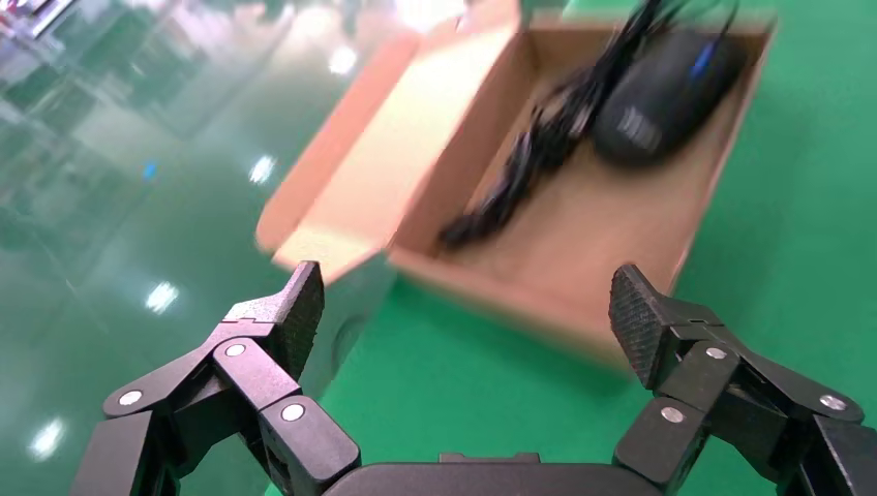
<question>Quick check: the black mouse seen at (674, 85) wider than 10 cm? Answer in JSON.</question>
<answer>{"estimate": false}</answer>
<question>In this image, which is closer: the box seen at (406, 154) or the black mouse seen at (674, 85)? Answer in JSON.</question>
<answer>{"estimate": "black mouse"}</answer>
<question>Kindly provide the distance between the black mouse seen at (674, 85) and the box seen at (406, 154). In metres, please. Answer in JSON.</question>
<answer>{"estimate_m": 0.228}</answer>
